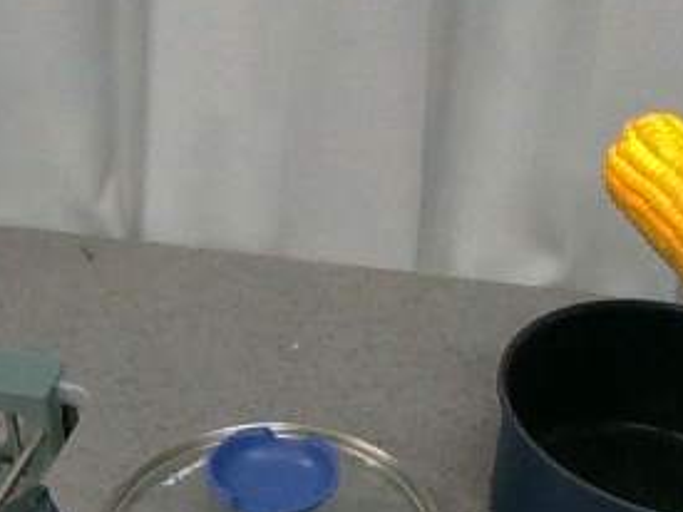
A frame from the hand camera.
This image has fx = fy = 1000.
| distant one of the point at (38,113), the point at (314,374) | the point at (38,113) |
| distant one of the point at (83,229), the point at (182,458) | the point at (83,229) |
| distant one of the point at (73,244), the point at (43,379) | the point at (73,244) |
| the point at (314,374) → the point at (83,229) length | 24.4 cm |
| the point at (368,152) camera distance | 67.5 cm |
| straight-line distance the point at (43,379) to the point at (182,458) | 11.7 cm |
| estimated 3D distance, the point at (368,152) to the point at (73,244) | 23.1 cm |
